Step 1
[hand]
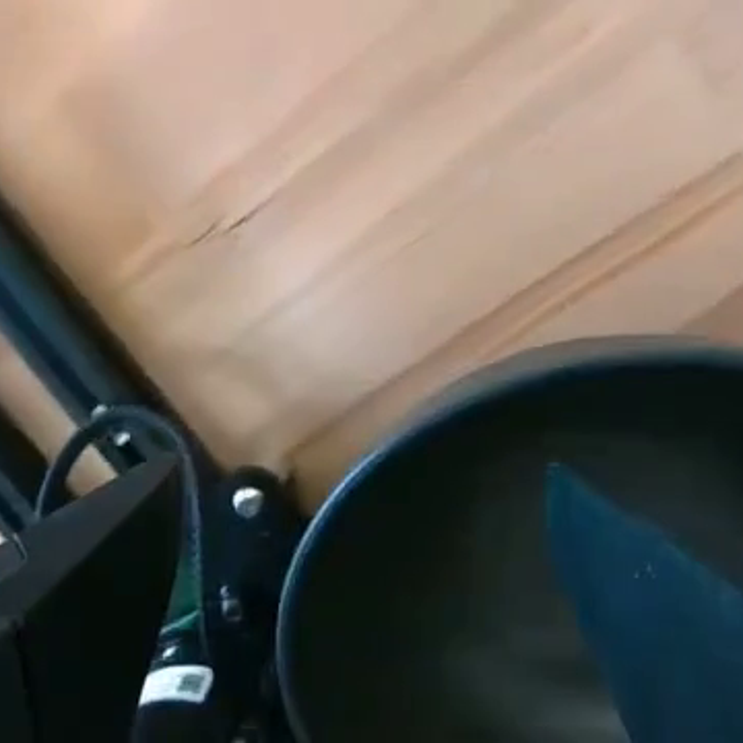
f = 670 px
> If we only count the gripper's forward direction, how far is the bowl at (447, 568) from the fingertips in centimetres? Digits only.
6.5
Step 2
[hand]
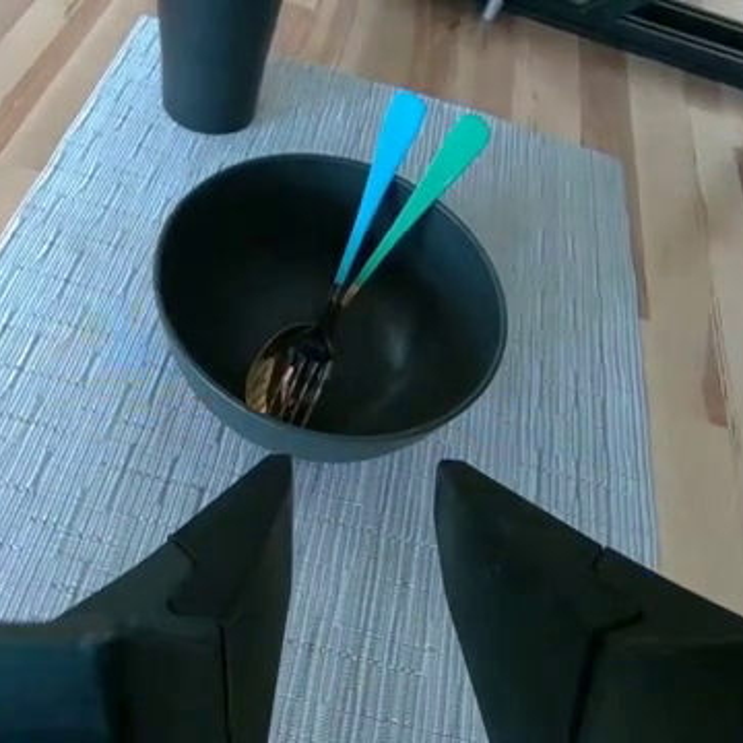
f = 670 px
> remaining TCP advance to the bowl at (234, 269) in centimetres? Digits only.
23.5
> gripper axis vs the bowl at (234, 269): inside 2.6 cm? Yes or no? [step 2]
no
